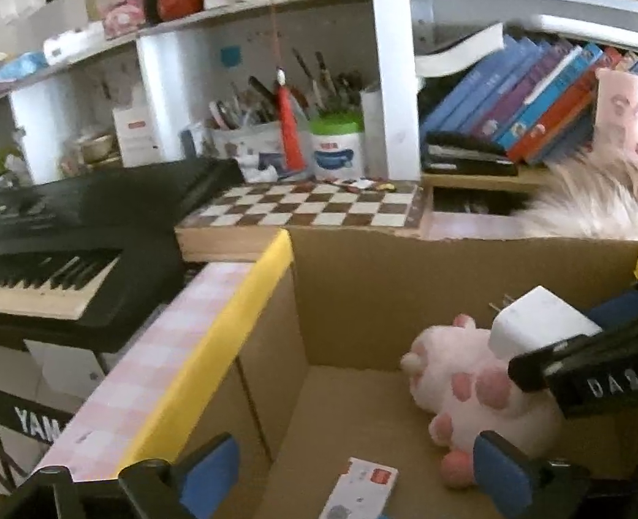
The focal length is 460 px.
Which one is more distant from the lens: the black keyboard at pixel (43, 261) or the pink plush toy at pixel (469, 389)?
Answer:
black keyboard
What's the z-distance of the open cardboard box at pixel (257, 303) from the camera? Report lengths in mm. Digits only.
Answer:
248
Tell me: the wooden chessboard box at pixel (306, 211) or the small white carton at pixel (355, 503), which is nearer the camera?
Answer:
small white carton
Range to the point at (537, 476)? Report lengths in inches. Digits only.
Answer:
3.5
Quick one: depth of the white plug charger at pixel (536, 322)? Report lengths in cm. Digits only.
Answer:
19.9
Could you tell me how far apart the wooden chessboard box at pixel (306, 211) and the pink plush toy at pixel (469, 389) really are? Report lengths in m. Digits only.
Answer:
0.320
